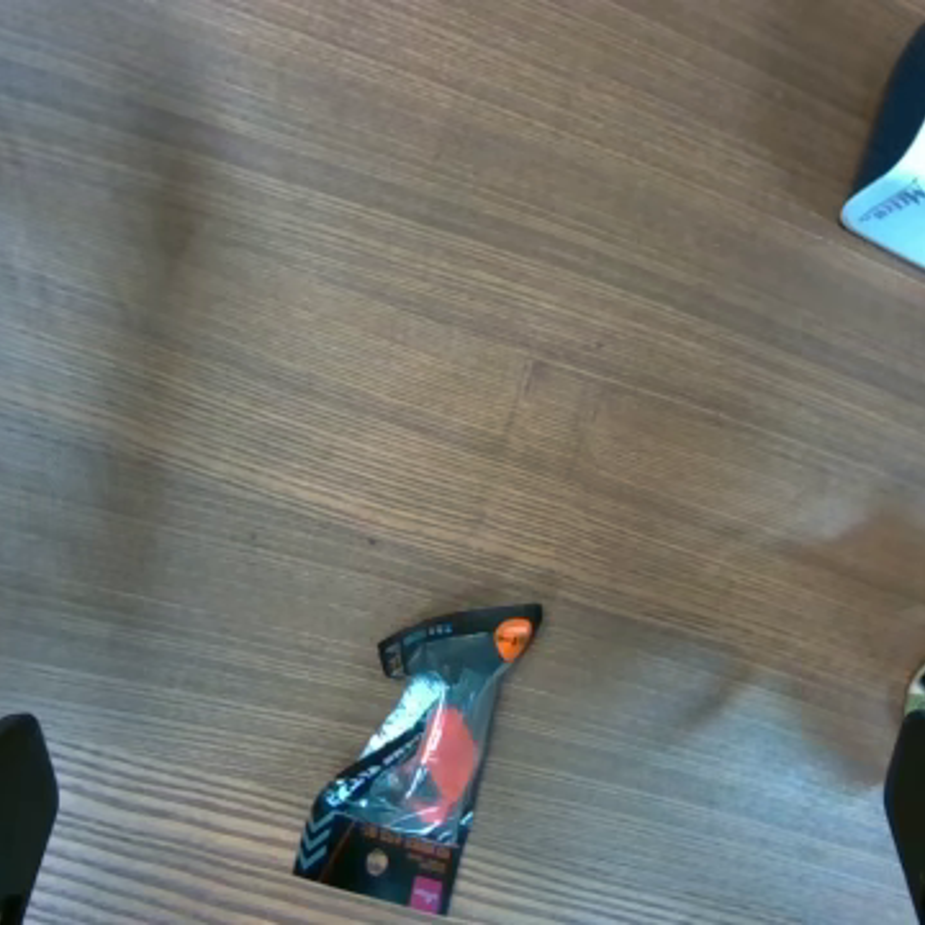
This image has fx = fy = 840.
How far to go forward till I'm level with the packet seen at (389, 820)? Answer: 0.180 m along the approach axis.
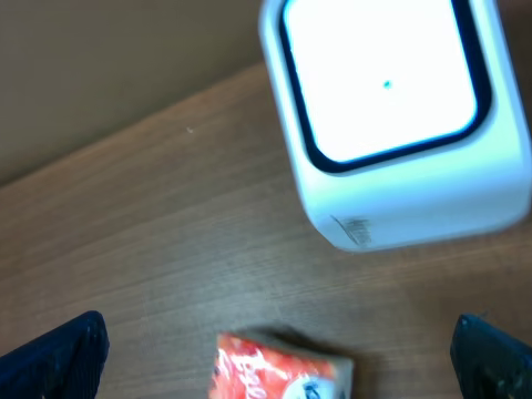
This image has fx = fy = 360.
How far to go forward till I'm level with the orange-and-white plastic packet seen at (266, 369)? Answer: 0.054 m along the approach axis.
